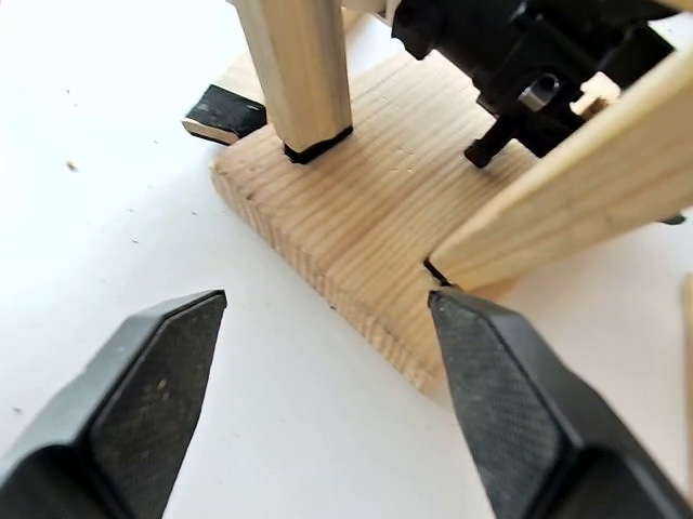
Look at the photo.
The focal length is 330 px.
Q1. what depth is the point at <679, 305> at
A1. 16.0 centimetres

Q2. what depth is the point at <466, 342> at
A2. 7.8 centimetres

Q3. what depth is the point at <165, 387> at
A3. 6.7 centimetres

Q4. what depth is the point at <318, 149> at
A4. 17.0 centimetres

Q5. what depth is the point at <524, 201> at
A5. 9.3 centimetres

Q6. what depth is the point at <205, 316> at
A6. 8.7 centimetres

